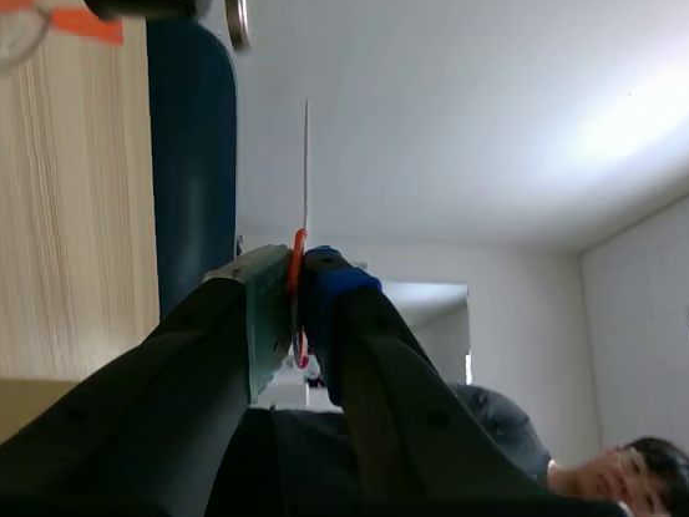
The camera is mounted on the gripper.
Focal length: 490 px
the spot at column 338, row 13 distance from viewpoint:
51 inches
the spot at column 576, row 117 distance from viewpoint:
67 inches
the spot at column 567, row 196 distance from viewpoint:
89 inches
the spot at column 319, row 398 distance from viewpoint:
110 inches
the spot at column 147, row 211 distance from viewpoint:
20 inches
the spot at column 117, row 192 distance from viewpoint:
17 inches
